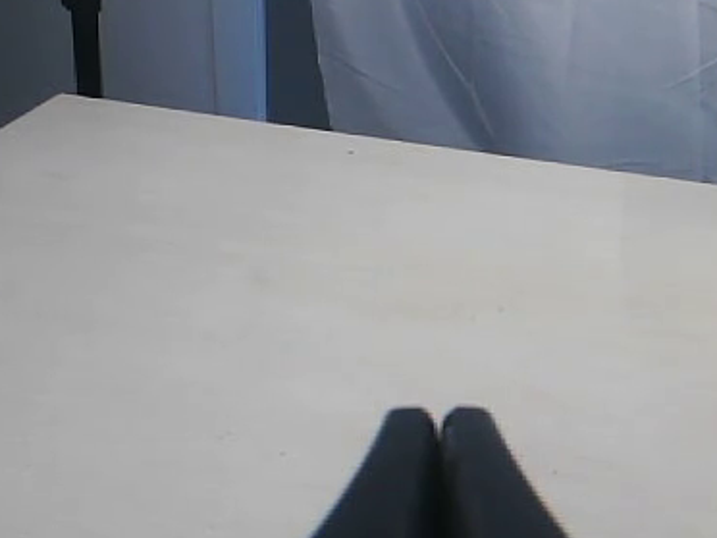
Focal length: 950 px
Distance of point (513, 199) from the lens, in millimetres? Approx. 636mm.
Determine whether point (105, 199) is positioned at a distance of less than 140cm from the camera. Yes.
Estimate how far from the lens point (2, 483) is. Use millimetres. Approx. 400mm.
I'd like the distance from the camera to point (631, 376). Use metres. Approx. 0.469m.
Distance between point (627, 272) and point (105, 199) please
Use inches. Approx. 12.9in.
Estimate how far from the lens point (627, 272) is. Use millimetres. Approx. 555mm.
